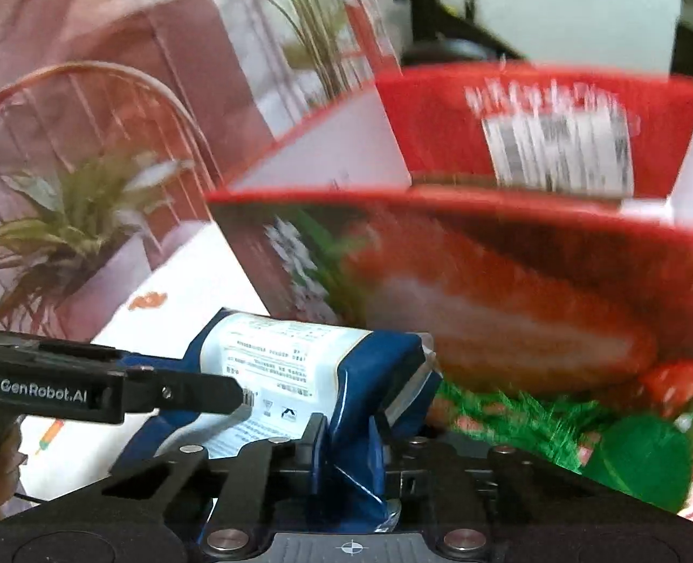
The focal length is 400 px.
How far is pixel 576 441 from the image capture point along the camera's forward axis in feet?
0.540

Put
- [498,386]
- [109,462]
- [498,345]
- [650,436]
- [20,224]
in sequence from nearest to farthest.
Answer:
[650,436] → [498,345] → [498,386] → [109,462] → [20,224]

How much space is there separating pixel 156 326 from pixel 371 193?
0.319 metres

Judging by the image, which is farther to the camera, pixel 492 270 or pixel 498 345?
pixel 498 345

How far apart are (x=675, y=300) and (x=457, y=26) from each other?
2.910 ft

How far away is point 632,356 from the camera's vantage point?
13.5 cm

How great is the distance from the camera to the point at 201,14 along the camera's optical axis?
1.475ft

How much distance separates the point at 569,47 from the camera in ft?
2.741

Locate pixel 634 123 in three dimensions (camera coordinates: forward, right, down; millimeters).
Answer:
(245, 228, -135)

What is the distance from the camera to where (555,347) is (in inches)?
6.27

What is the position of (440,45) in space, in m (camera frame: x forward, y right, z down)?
(0.807, 0.214, -0.556)

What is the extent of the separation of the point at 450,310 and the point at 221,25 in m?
0.540

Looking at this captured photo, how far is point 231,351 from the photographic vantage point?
175mm

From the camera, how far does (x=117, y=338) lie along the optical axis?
40.1cm

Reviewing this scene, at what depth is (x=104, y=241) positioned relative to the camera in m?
0.423

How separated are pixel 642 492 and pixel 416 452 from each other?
101mm

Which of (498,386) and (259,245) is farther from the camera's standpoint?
(259,245)

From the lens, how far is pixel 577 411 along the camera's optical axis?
0.169 meters

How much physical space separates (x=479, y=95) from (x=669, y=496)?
1.065ft

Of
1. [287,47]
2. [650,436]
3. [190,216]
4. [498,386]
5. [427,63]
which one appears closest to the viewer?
[650,436]

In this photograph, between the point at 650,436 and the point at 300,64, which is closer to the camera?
the point at 650,436

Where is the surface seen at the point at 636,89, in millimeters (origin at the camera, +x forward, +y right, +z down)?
(227, 222, -158)

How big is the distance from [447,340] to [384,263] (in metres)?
0.052
